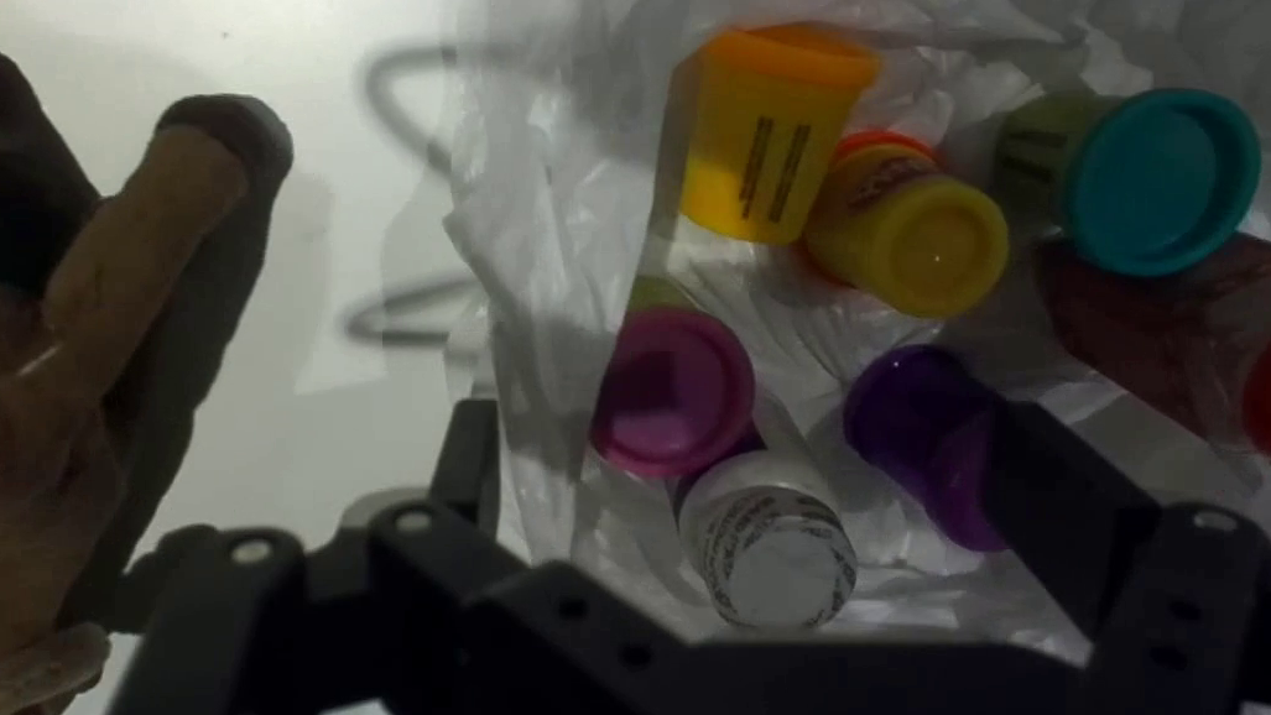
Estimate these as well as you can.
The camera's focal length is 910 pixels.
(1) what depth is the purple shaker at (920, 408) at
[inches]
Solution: Close to 11.4 inches.
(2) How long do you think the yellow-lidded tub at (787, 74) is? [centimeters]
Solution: It measures roughly 6.0 centimeters.
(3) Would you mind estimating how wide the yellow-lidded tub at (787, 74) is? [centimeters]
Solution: I'd put it at 4.0 centimeters.
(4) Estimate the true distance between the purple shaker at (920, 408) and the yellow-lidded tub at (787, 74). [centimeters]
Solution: About 12.0 centimeters apart.
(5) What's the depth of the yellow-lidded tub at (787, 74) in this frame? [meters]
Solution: About 0.235 meters from the camera.
